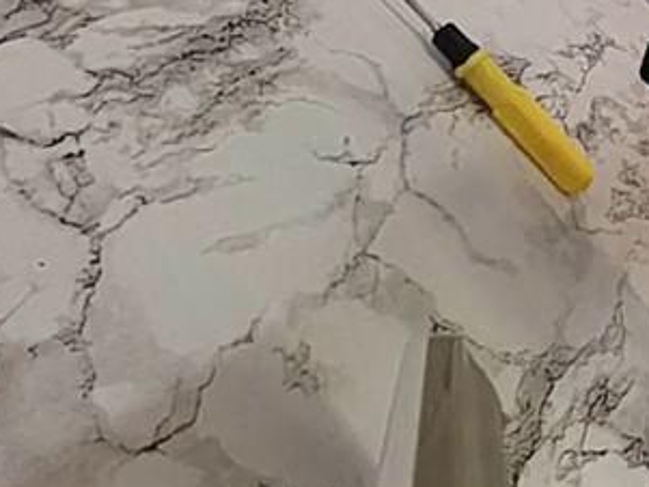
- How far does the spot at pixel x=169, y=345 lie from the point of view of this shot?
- 188 mm
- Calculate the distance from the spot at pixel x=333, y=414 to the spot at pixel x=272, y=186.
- 77 mm
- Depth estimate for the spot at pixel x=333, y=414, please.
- 202 mm
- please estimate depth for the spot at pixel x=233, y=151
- 235 mm
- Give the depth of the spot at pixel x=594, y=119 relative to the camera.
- 390 mm
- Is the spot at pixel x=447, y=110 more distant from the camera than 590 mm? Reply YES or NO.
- NO
